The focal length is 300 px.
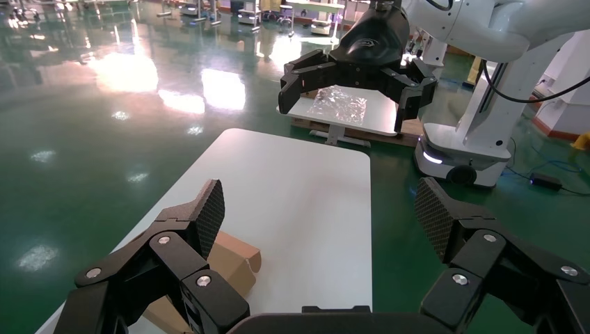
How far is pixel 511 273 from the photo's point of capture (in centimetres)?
9.7
